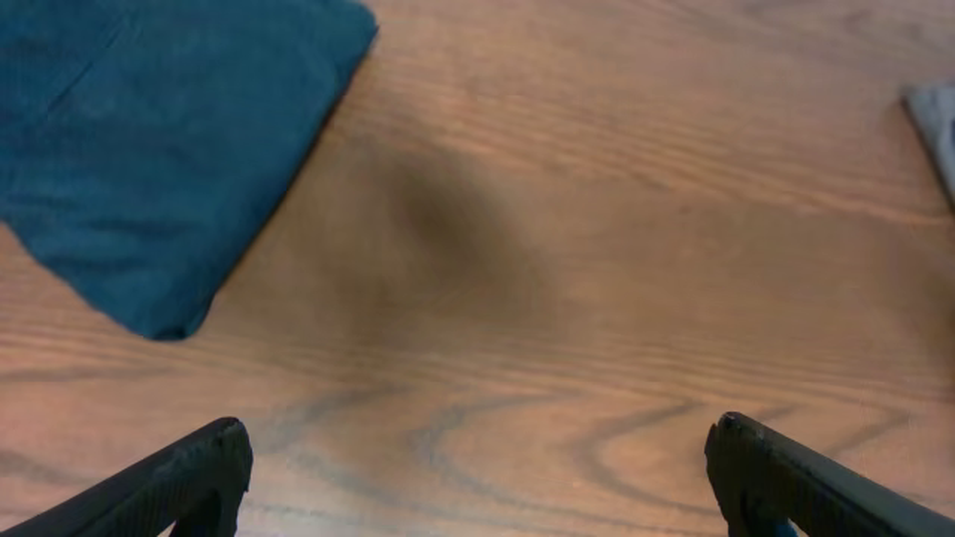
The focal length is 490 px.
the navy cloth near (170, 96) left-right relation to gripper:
left
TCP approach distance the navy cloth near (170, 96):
11.1 inches
